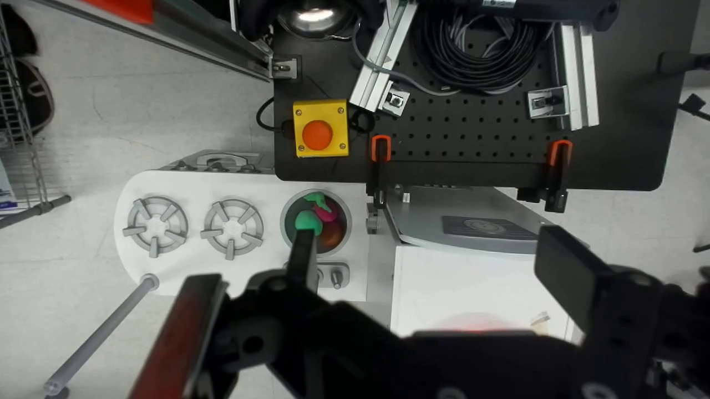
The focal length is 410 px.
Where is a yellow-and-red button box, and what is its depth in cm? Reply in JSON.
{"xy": [302, 118], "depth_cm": 54.9}
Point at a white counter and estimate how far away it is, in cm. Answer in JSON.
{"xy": [249, 183], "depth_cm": 91.8}
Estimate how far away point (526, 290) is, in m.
0.562
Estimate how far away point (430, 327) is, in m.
0.574
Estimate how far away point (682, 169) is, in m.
1.393
